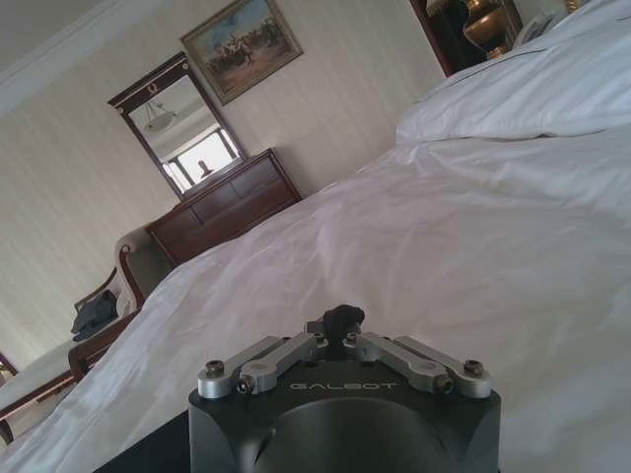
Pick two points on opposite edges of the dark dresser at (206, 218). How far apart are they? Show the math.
Actual size ≈ 112.2 cm
Edges: (161, 246), (284, 172)
Size in the image = √((284 − 161)² + (246 − 172)²) = 144 px
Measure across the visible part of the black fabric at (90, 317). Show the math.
Actual size ≈ 43.3 cm
Edges: (71, 331), (115, 301)
Size in the image = √((115 − 71)² + (331 − 301)²) = 53 px
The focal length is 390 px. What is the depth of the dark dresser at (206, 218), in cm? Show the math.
Distance from the camera = focal length × actual size / size in the image = 390 × 112.2 / 144 = 303.9 cm
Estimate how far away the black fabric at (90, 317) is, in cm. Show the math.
Distance from the camera = focal length × actual size / size in the image = 390 × 43.3 / 53 = 318.6 cm
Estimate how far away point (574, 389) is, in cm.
22.4
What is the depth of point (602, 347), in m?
0.236
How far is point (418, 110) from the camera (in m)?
1.260
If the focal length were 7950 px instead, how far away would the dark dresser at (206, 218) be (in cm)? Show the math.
Distance from the camera = focal length × actual size / size in the image = 7950 × 112.2 / 144 = 6194.4 cm
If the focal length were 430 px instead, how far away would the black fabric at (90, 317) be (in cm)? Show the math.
Distance from the camera = focal length × actual size / size in the image = 430 × 43.3 / 53 = 351.3 cm
